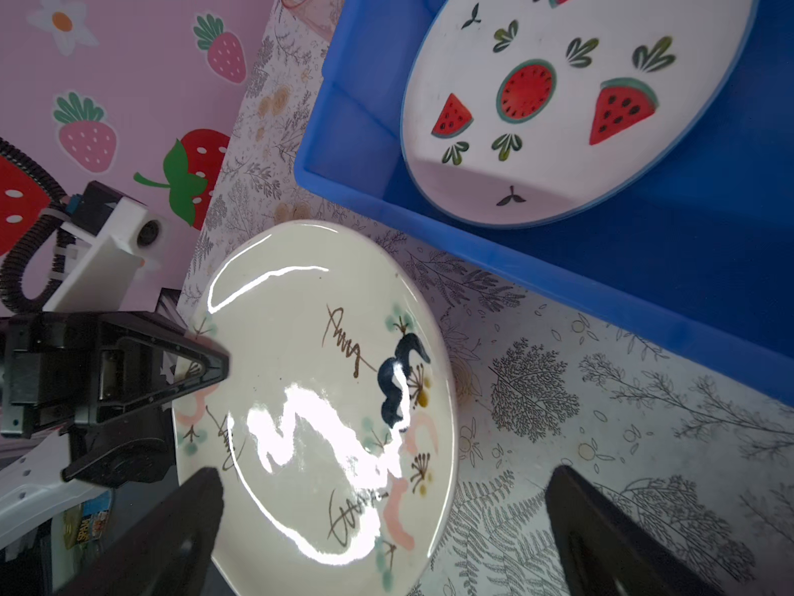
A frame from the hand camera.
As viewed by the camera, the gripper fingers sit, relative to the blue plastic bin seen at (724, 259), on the left.
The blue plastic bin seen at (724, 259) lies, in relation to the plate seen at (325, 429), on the right side of it in the image.
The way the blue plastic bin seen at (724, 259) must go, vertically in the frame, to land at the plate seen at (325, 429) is down.
